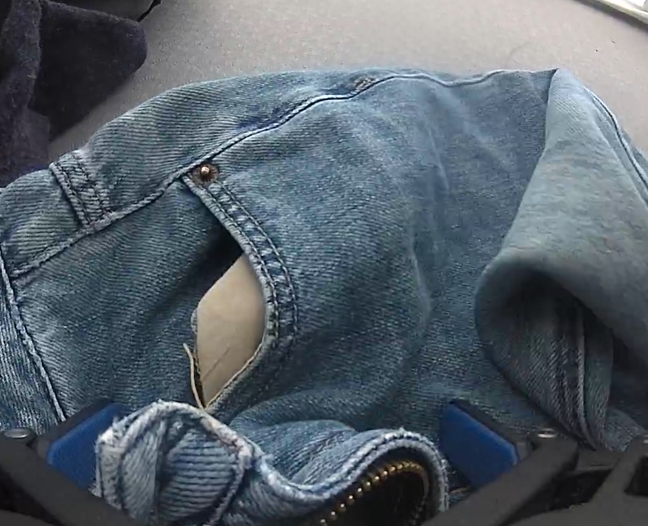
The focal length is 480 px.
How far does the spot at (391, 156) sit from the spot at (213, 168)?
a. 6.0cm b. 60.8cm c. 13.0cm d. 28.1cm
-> a
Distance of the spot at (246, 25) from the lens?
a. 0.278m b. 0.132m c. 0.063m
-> a
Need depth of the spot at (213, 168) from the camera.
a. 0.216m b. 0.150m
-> b
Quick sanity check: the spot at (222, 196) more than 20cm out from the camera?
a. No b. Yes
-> a
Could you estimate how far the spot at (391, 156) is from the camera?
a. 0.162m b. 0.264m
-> a
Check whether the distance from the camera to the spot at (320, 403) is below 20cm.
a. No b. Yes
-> b
